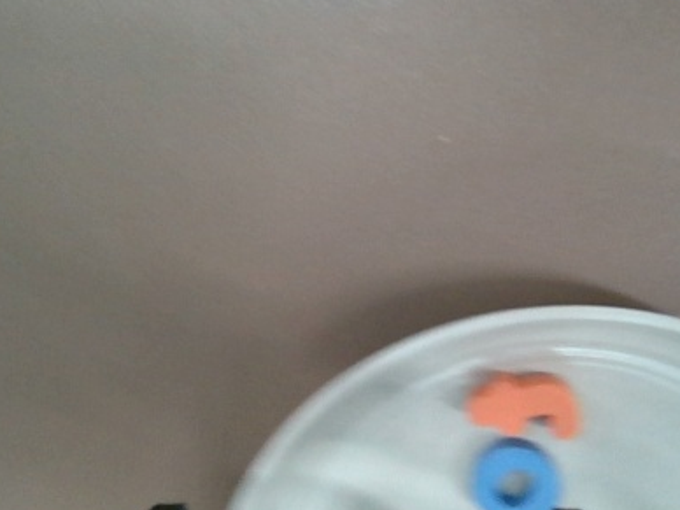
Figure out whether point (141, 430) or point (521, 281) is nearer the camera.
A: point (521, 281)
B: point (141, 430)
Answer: A
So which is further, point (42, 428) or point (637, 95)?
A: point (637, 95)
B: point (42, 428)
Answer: B
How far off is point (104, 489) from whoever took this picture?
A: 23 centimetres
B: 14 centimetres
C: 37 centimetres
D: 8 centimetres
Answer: A
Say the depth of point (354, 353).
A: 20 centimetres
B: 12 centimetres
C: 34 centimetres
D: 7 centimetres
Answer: A
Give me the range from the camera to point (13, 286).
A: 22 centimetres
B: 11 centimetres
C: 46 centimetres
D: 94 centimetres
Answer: A
